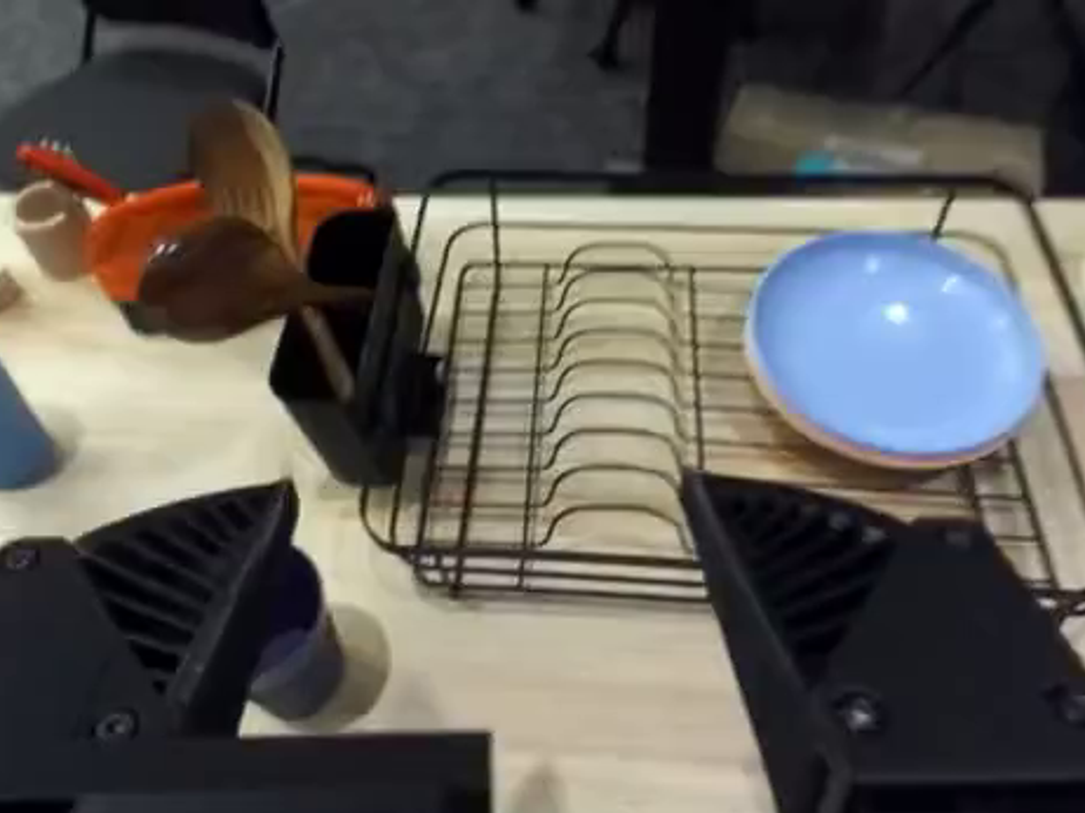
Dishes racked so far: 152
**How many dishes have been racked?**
152 dishes

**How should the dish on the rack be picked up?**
Grip the rim gently, keep level

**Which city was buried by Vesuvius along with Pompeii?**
Herculaneum was also buried when Vesuvius erupted in AD 79.

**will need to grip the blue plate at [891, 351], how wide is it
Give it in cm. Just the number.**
17.9

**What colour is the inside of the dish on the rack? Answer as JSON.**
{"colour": "light blue"}

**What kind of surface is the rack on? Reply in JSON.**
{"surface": "light wood-look tabletop"}

